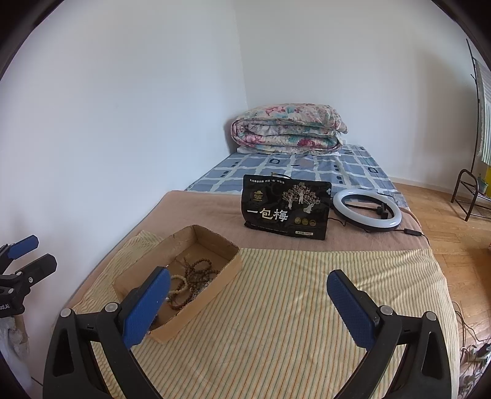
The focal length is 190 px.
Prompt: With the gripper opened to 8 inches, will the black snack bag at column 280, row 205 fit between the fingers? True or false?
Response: True

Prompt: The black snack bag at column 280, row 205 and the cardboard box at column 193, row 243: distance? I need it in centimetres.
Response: Looks like 25.0 centimetres.

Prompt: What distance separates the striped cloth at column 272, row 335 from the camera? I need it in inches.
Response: It's roughly 10.9 inches from the lens.

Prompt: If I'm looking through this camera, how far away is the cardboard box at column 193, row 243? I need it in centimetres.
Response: I'd say 49.1 centimetres.

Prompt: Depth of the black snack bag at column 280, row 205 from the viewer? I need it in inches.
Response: Close to 19.2 inches.

